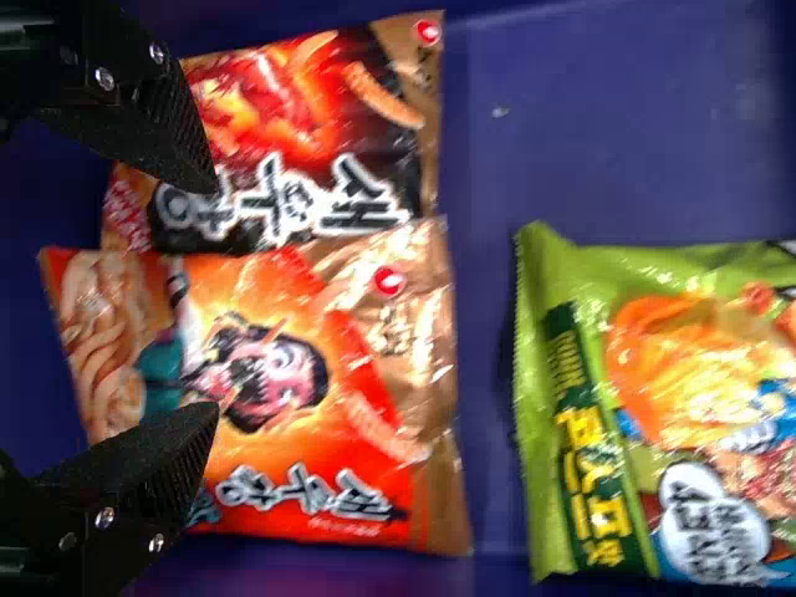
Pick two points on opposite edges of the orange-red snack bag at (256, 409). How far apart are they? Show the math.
Actual size ≈ 14.8 cm
Edges: (244, 257), (266, 535)
Size in pixels = √((266 − 244)² + (535 − 257)²) = 279 px
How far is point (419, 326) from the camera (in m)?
0.225
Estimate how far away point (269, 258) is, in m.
0.233
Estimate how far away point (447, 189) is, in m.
0.280
